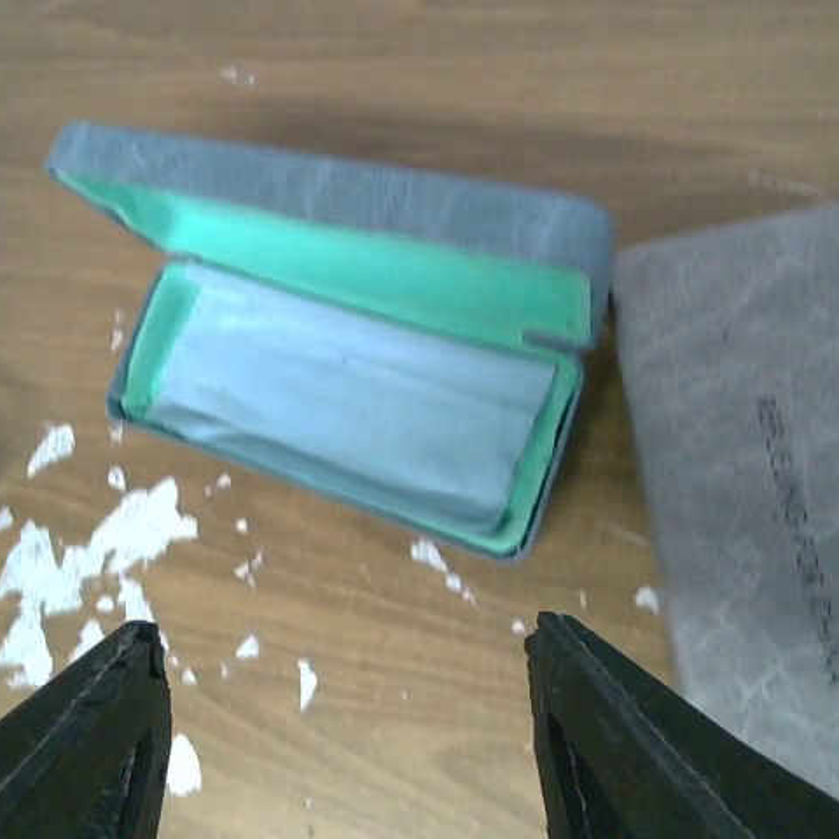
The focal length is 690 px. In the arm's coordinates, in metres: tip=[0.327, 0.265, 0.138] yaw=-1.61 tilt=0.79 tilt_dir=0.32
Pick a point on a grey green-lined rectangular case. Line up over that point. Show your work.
Grey green-lined rectangular case: pixel (367, 332)
Where the gripper would land: (484, 630)
Gap right in the picture ≈ -0.032 m
Gap up in the picture ≈ 0.099 m
Picture right, in the arm's axes = (cos(yaw), sin(yaw)) = (cos(-1.61), sin(-1.61)) = (-0.039, -0.999)
Picture up, in the arm's axes = (-sin(yaw), cos(yaw)) = (0.999, -0.039)
Move = gap right * picture right + gap up * picture up = -0.032 * (-0.039, -0.999) + 0.099 * (0.999, -0.039) = (0.100, 0.028) m
New position = tip + move = (0.327, 0.265) + (0.100, 0.028) = (0.427, 0.293) m
Length of the move = sqrt(0.100^2 + 0.028^2) = 0.104 m
Lined up already (within 0.02 m)? 0.104 >= 0.02, so no
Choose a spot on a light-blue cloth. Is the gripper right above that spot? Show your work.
Light-blue cloth: pixel (406, 420)
Where the gripper would land: (484, 630)
Gap right in the picture ≈ -0.021 m
Gap up in the picture ≈ 0.067 m
Picture right, in the arm's axes = (cos(yaw), sin(yaw)) = (cos(-1.61), sin(-1.61)) = (-0.039, -0.999)
Picture up, in the arm's axes = (-sin(yaw), cos(yaw)) = (0.999, -0.039)
Move = gap right * picture right + gap up * picture up = -0.021 * (-0.039, -0.999) + 0.067 * (0.999, -0.039) = (0.068, 0.018) m
New position = tip + move = (0.327, 0.265) + (0.068, 0.018) = (0.395, 0.283) m
Length of the move = sqrt(0.068^2 + 0.018^2) = 0.070 m
Lined up (within 0.02 m)? 0.070 >= 0.02, so no
